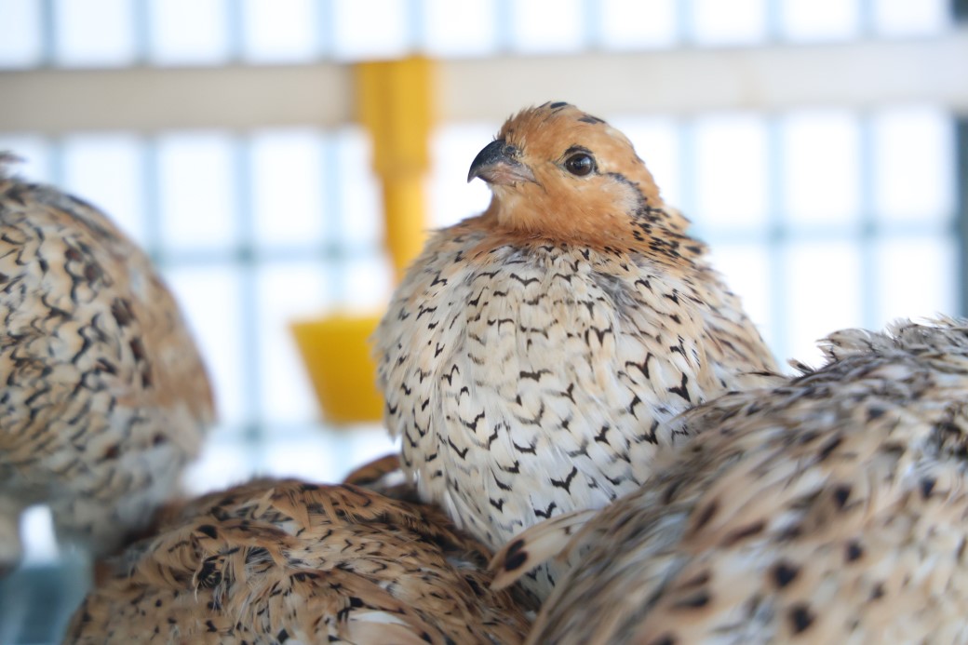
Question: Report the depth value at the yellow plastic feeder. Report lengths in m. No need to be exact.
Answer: 0.56

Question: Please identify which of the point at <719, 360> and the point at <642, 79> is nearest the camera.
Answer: point at <719, 360>

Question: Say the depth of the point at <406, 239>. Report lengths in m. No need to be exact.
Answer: 0.56

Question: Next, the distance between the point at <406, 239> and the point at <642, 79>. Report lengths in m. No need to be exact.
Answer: 0.11

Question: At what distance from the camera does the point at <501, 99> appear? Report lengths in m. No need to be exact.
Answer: 0.55

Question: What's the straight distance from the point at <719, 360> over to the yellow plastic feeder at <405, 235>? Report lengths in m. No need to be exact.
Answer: 0.21

